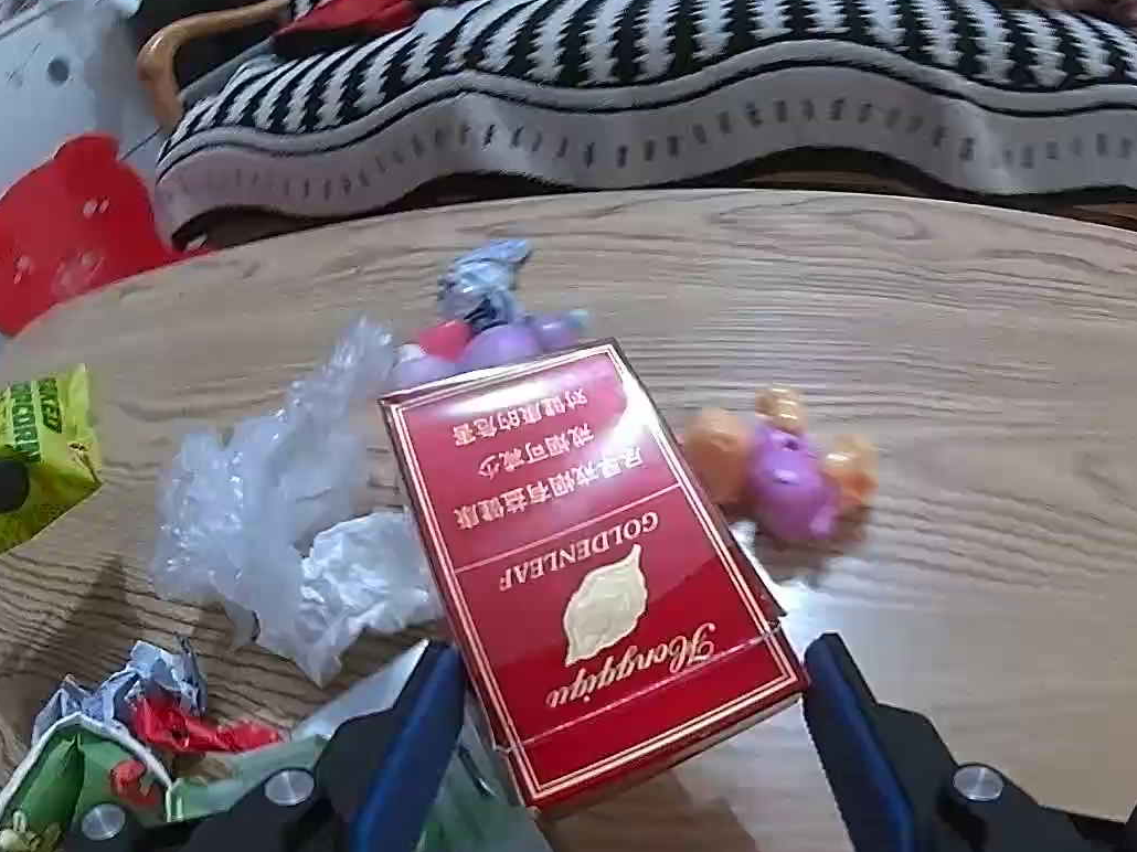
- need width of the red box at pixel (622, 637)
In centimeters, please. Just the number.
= 5.6
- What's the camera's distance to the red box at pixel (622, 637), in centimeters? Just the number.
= 11.9
